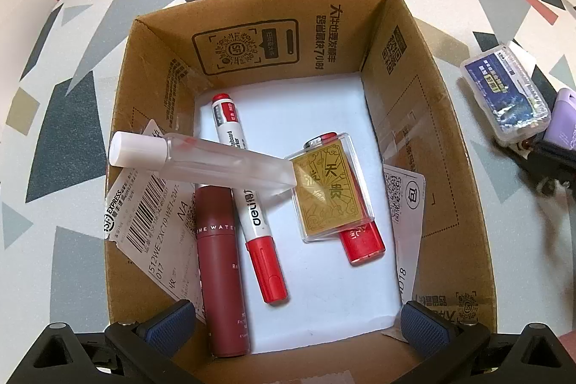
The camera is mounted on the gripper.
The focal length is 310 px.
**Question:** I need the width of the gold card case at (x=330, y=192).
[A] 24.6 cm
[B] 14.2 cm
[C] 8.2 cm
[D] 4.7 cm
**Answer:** D

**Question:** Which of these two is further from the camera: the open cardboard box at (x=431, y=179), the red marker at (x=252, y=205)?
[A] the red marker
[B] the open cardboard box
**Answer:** A

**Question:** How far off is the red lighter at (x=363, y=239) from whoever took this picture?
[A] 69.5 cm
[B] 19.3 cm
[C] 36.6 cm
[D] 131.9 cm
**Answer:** B

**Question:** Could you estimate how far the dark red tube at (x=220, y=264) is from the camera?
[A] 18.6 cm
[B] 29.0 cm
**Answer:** A

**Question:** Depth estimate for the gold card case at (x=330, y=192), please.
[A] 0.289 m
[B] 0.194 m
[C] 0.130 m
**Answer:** B

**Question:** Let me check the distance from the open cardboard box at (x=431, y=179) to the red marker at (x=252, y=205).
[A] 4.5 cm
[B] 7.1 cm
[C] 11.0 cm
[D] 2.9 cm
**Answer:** C

